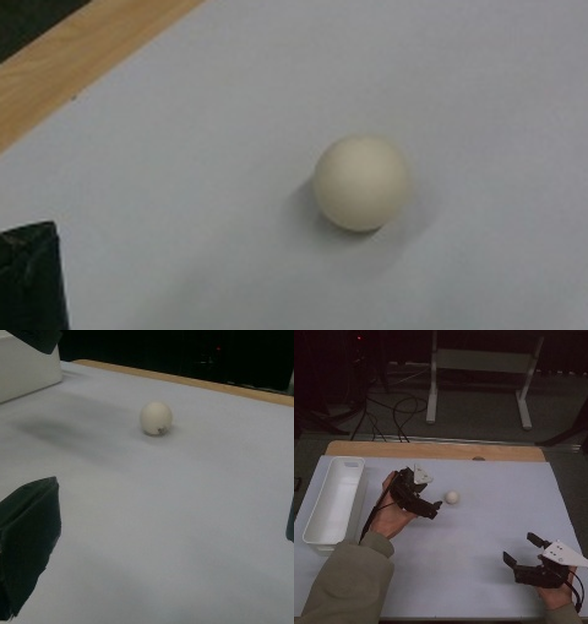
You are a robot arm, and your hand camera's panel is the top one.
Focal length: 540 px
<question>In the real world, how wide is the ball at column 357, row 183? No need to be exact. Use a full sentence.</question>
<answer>From the image, the width of the ball at column 357, row 183 is estimated at 4 cm.</answer>
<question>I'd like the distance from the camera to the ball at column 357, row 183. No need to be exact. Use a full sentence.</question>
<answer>From the lens, the ball at column 357, row 183 is about 21 cm away.</answer>
